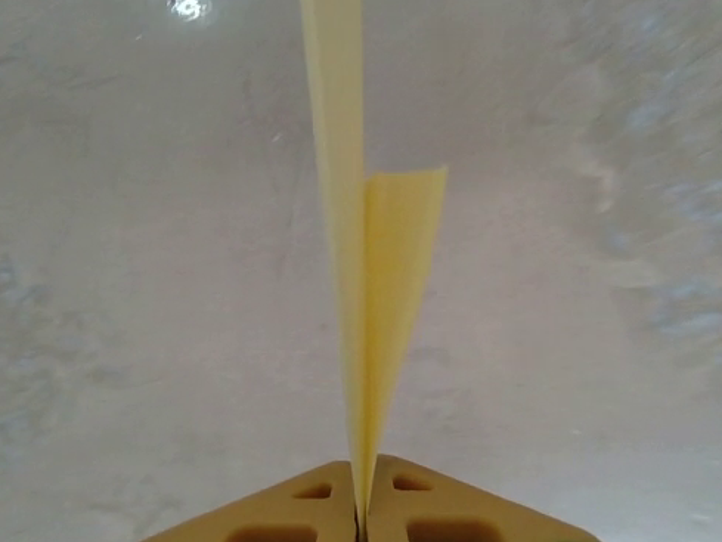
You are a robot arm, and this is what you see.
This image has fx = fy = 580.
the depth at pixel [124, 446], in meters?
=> 0.263 meters.
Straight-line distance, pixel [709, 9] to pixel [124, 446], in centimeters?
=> About 28.5 centimeters.
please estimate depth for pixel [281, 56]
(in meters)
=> Roughly 0.227 meters.
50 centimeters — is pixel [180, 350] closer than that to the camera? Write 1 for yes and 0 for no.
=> 1
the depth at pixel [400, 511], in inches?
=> Looks like 2.9 inches.
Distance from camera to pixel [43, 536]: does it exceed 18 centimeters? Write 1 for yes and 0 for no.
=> 1
